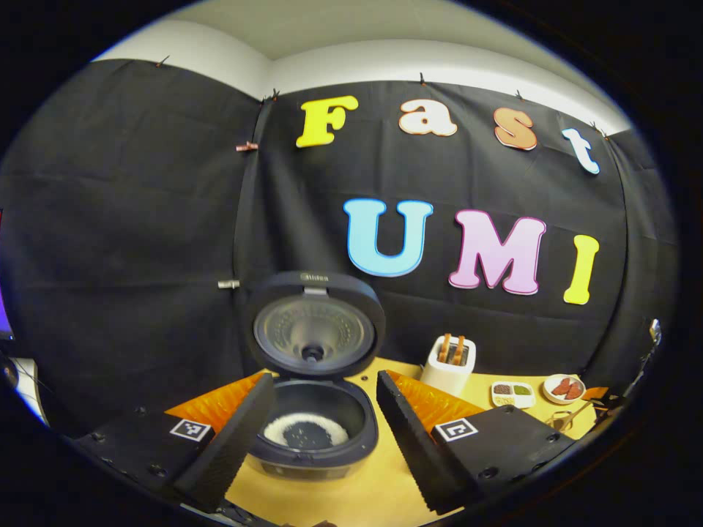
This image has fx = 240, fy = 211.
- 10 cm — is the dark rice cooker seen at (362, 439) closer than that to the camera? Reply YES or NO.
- NO.
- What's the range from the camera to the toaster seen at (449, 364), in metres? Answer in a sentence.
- The toaster seen at (449, 364) has a depth from the camera of 0.504 m.
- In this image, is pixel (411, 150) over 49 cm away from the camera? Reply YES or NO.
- YES.
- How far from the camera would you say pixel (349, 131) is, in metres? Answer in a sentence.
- Pixel (349, 131) sits 0.871 m from the camera.
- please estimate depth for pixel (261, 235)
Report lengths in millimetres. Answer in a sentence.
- Looking through the camera, pixel (261, 235) is about 983 mm away.
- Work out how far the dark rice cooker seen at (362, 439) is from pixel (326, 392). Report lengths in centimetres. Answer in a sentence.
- The distance from the dark rice cooker seen at (362, 439) to pixel (326, 392) is 15.1 cm.
